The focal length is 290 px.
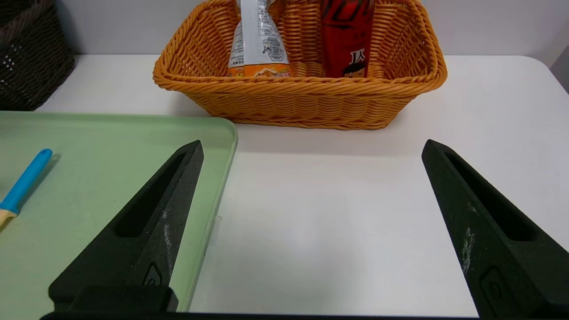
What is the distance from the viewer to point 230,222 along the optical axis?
27.9 centimetres

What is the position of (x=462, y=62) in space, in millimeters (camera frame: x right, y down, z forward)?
(255, -148, 418)

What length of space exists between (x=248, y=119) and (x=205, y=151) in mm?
64

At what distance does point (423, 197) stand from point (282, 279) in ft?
0.523

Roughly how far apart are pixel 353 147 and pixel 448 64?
0.718 ft

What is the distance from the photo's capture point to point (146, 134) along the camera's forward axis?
36.0cm

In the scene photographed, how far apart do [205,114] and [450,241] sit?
31.3 cm

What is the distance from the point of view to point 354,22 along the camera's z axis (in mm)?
288

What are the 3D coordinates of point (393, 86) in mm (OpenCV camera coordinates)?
(94, -68, 255)

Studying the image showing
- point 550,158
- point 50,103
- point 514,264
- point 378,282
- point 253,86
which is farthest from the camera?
point 50,103

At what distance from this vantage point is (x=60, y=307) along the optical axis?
62 mm

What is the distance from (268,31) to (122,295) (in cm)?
31.0

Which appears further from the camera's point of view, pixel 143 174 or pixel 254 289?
pixel 143 174

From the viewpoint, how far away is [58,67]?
17.13 inches

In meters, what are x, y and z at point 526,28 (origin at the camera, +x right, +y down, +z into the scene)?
(0.325, -0.183, 0.390)

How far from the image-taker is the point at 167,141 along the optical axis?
0.349 metres

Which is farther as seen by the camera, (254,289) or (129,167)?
(129,167)

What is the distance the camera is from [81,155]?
34.4 cm

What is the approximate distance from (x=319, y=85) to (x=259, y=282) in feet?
0.591

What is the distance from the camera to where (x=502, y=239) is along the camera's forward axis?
76 mm

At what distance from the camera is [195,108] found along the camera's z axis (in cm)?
39.2

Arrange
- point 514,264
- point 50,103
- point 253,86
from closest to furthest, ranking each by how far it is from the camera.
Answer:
1. point 514,264
2. point 253,86
3. point 50,103
